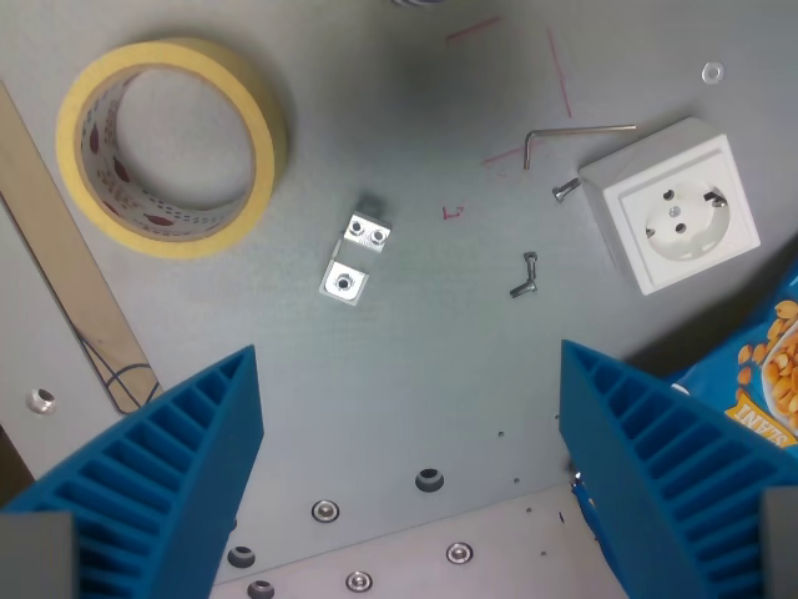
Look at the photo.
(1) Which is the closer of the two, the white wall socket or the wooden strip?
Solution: white wall socket
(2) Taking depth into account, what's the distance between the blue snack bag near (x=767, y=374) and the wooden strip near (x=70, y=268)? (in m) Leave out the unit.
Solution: 0.382
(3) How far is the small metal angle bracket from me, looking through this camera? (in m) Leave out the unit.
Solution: 0.391
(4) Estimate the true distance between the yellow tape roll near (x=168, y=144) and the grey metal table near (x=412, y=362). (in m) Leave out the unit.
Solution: 0.179
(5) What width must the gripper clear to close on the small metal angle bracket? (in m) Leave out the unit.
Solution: 0.019
